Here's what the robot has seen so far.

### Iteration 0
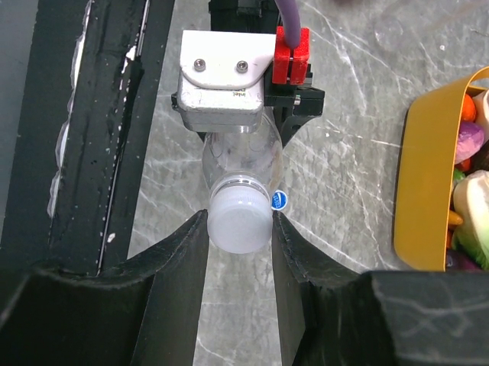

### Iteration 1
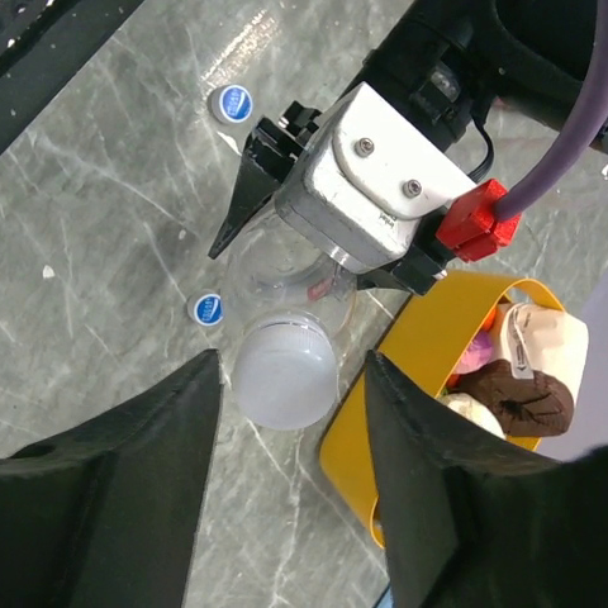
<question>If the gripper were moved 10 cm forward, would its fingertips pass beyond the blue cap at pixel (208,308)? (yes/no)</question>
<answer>No.</answer>
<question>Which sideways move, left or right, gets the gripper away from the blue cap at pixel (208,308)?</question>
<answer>Right.</answer>
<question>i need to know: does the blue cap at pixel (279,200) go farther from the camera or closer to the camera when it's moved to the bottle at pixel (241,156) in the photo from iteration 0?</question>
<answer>Closer.</answer>
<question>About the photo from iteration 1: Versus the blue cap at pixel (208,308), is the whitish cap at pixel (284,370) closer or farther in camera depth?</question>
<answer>Closer.</answer>
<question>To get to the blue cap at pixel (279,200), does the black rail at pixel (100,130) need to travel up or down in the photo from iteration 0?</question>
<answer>Down.</answer>
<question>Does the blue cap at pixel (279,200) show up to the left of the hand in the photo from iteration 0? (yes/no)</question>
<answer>No.</answer>
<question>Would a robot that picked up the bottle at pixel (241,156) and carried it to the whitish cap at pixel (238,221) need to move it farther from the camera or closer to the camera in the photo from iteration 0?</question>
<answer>Closer.</answer>
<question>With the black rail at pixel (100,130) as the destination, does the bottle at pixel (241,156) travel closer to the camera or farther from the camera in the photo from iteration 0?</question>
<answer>Farther.</answer>
